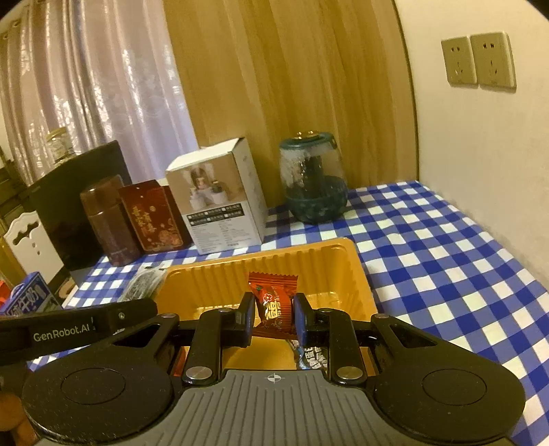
[request] How far from the surface at (x=157, y=249) is the surface at (x=390, y=90) (centimeters)? Just the number.
[reply] 64.3
[request] How far from the surface at (x=261, y=171) is the surface at (x=217, y=173) (centimeters)? Just the number.
[reply] 16.6
[request] How far from the surface at (x=452, y=107) is the surface at (x=232, y=34) (centimeters)? Just the number.
[reply] 46.3
[request] Tell me whether the surface at (x=452, y=107) is closer to the camera than the surface at (x=390, y=90). (yes/no)
[reply] yes
[request] What's the depth of the surface at (x=261, y=171) in this frame (centimeters)? Just the number.
[reply] 56.2
[request] Need depth of the surface at (x=217, y=173) from the camera. In centimeters, please. Just the number.
[reply] 41.5
[request] Which is the more distant of the surface at (x=157, y=249) and the surface at (x=441, y=314)?
[reply] surface at (x=157, y=249)
